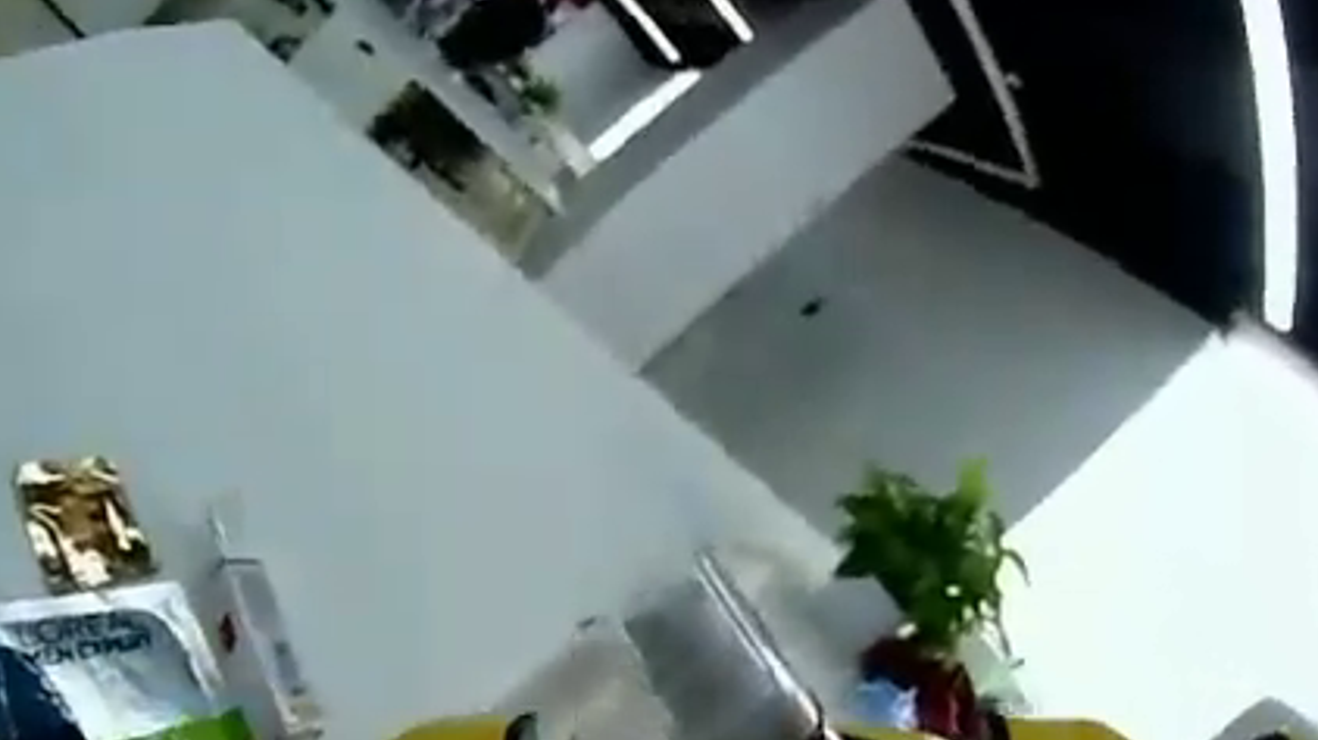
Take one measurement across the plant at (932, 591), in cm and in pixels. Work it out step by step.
Physical span ≈ 26.9 cm
Endpoints: (932, 494), (932, 651)
Apparent span = 651 − 494 = 157 px
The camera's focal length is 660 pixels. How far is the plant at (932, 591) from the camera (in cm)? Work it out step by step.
Depth = focal length × physical span / apparent span = 660 × 26.9 / 157 = 113.1 cm
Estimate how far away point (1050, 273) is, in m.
2.872
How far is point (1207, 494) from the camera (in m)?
2.042
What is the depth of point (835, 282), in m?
3.529
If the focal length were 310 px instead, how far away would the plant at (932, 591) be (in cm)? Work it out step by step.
Depth = focal length × physical span / apparent span = 310 × 26.9 / 157 = 53.1 cm
